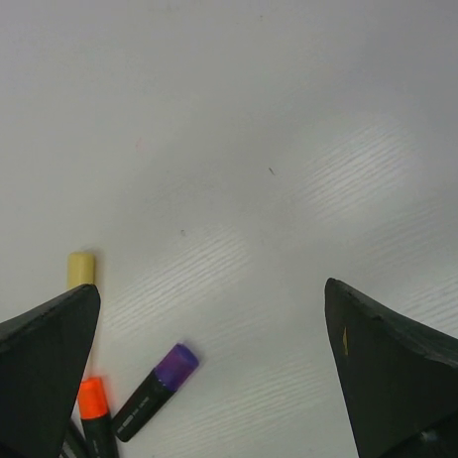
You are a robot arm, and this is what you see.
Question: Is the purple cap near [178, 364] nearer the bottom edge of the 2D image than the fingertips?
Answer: yes

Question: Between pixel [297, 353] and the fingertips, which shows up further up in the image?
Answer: the fingertips

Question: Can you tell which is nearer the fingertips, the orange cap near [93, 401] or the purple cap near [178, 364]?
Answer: the purple cap

